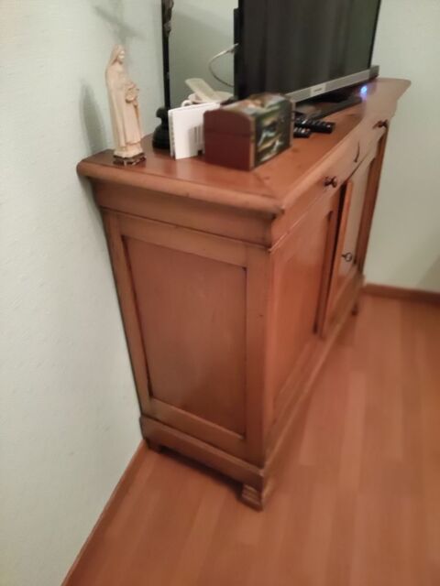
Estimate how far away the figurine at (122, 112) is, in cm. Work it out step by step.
Edges: (118, 45), (131, 164)
Physical size ≈ 24.5 cm
Size in pixels = sqrt((131 - 118)^2 + (164 - 45)^2) = 120 px
Focal length ≈ 420 px
Distance from the camera = focal length * physical size / size in pixels = 420 * 24.5 / 120 = 85.8 cm
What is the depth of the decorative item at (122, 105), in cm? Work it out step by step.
Edges: (118, 45), (130, 164)
Physical size ≈ 24.5 cm
Size in pixels = sqrt((130 - 118)^2 + (164 - 45)^2) = 120 px
Distance from the camera = focal length * physical size / size in pixels = 420 * 24.5 / 120 = 85.8 cm
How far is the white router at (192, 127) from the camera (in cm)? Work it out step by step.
Edges: (192, 104), (192, 157)
Physical size ≈ 11.7 cm
Size in pixels = 157 - 104 = 53 px
Distance from the camera = focal length * physical size / size in pixels = 420 * 11.7 / 53 = 92.7 cm
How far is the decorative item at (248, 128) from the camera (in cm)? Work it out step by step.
Edges: (203, 132), (292, 132)
Physical size ≈ 19.3 cm
Size in pixels = 292 - 203 = 89 px
Distance from the camera = focal length * physical size / size in pixels = 420 * 19.3 / 89 = 91.1 cm
